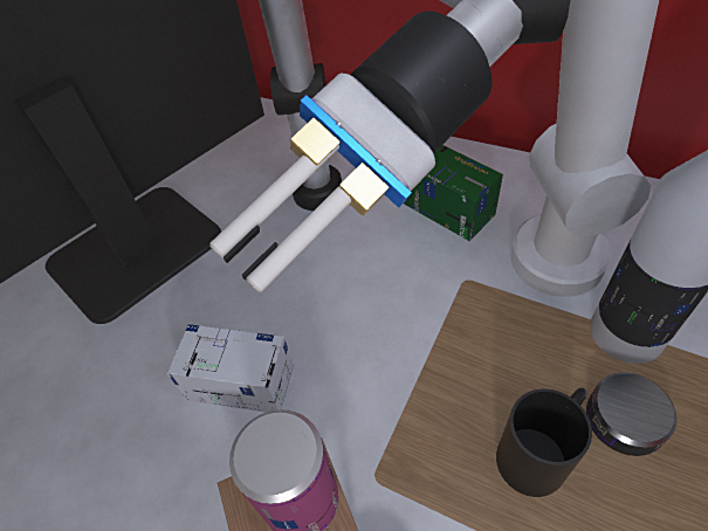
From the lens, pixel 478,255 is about 76.7 cm away.
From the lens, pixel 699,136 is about 81.3 cm away.
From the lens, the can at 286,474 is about 37.2 cm away.
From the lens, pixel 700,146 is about 82.4 cm away.
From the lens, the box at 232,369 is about 60.3 cm away.
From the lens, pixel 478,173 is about 75.1 cm away.
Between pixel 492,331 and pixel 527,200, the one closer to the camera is pixel 492,331.
